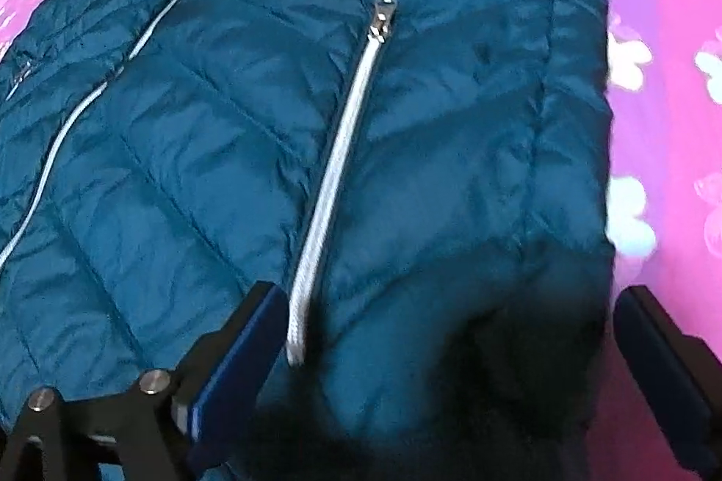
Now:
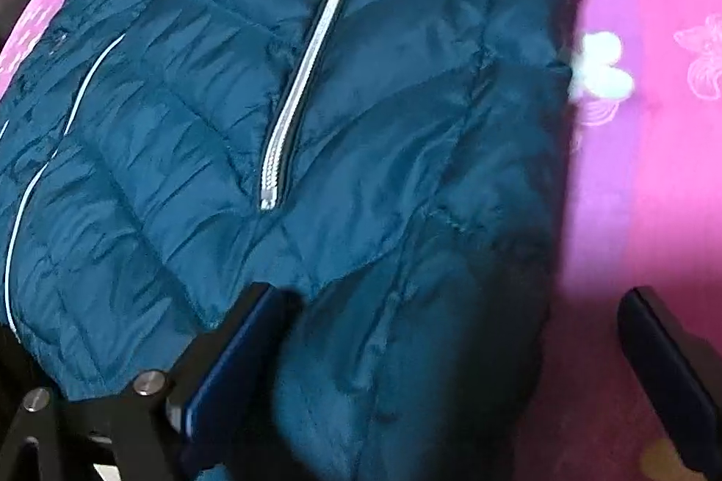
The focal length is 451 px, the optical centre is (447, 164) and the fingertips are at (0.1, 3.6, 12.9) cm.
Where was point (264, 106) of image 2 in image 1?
[280, 243]
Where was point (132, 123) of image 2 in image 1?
[120, 221]
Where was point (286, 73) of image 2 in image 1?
[302, 202]
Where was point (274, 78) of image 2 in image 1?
[289, 207]
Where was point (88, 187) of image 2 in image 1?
[71, 291]
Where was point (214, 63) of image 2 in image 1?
[215, 169]
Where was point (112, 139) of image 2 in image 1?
[96, 235]
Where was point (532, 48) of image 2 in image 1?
[578, 218]
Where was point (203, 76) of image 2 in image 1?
[203, 183]
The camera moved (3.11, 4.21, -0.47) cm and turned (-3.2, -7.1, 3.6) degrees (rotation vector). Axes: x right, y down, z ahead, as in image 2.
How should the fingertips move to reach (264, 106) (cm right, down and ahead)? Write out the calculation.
In image 1: (280, 243)
Lens distortion: too large to triangulate
Depth ≈ 15.5 cm
Right of the camera ≈ -6.7 cm
Down from the camera ≈ -2.1 cm
Offset = (right, down, depth) - fingertips = (-6.7, -2.1, 15.5) - (0.1, 3.6, 12.9) = (-6.8, -5.7, 2.6) cm
If I closed now, would that point be between the fingertips? no
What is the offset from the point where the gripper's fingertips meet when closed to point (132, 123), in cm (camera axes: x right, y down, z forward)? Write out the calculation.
In image 1: (120, 221)
Lens distortion: too large to triangulate
Depth ≈ 17.0 cm
Right of the camera ≈ -14.5 cm
Down from the camera ≈ -1.9 cm
Offset = (right, down, depth) - fingertips = (-14.5, -1.9, 17.0) - (0.1, 3.6, 12.9) = (-14.6, -5.5, 4.1) cm
If I closed now, would that point be between the fingertips? no
